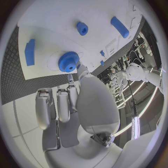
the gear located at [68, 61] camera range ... 0.109 m
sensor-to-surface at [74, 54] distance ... 0.108 m
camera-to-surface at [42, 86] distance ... 0.163 m
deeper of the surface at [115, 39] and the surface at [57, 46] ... the surface at [115, 39]
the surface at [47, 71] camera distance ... 0.112 m
